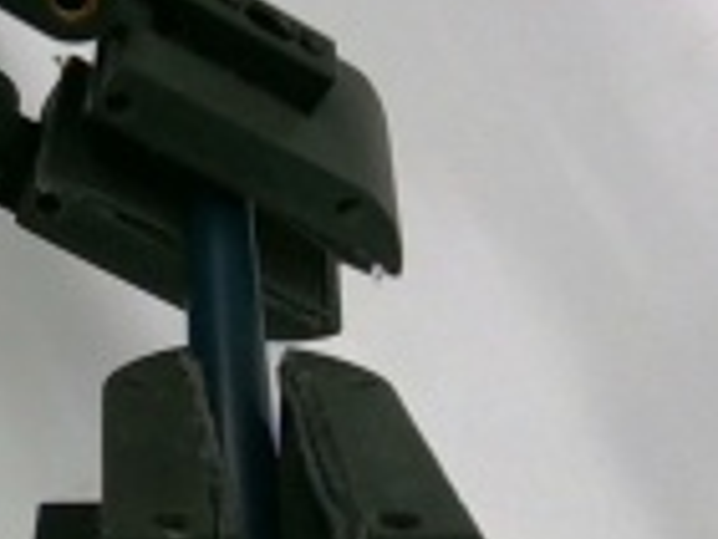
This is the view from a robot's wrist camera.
Where along the depth axis is the spot at (501,409), counting from the camera? I need it in inches. Format: JSON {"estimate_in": 7.6}
Where along the depth axis is the spot at (404,348), counting from the camera? I need it in inches. Format: JSON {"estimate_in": 7.8}
Where along the depth axis is the spot at (140,83), counting from the camera? I need it in inches. Format: JSON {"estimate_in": 4.3}
Where along the depth axis is the spot at (710,7), counting from the camera? I need it in inches. Format: JSON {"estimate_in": 8.5}
Where along the depth axis is the spot at (486,444), counting from the camera? I need it in inches. Format: JSON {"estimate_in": 7.5}
Where along the depth axis is the spot at (84,465), counting from the camera? I need it in inches. Format: JSON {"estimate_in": 7.7}
The spot at (689,429) is how far from the camera? I need it in inches. Format: JSON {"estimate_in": 7.4}
